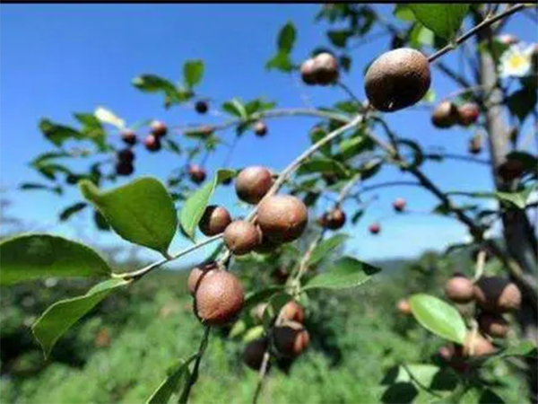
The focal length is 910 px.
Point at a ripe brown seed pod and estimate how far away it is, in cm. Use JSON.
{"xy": [397, 79], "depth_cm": 39.6}
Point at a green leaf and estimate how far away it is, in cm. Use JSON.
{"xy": [137, 211], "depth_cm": 42.2}
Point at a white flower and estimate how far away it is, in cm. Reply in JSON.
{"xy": [516, 61], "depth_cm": 103.8}
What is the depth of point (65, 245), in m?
0.42
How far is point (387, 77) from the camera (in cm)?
39.7
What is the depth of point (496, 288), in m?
0.64
